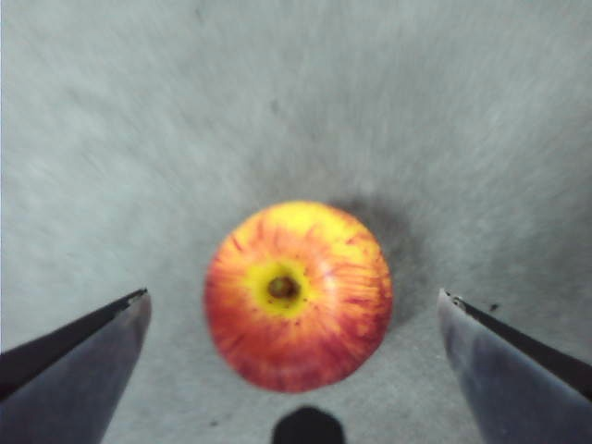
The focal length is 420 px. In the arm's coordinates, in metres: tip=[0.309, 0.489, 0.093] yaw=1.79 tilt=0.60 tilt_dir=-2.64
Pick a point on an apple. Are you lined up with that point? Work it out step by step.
Apple: at (298, 294)
Spot straight below the gripper: (304, 301)
Gap right in the picture ≈ -0.003 m
Gap up in the picture ≈ 0.002 m
Picture right, in the arm's axes = (cos(yaw), sin(yaw)) = (cos(1.79), sin(1.79)) = (-0.217, 0.976)
Picture up, in the arm's axes = (-sin(yaw), cos(yaw)) = (-0.976, -0.217)
Move = gap right · picture right + gap up · picture up = -0.003 · (-0.217, 0.976) + 0.002 · (-0.976, -0.217) = (-0.001, -0.003) m
Target = tip + move = (0.309, 0.489) + (-0.001, -0.003) = (0.308, 0.486) m
Distance to move = √((-0.001)² + (-0.003)²) = 0.003 m
Lined up (within 0.02 m)? 0.003 < 0.02, so yes
